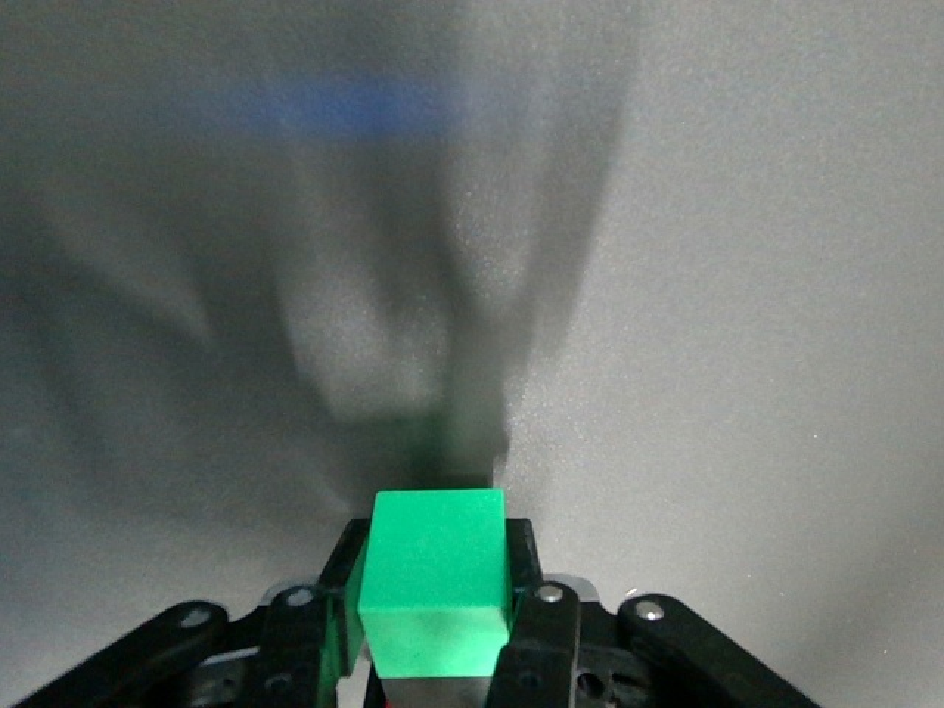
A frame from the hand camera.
<question>gripper aperture needed for the green cube in metres? Tell me briefly.</question>
<answer>Probably around 0.033 m.</answer>
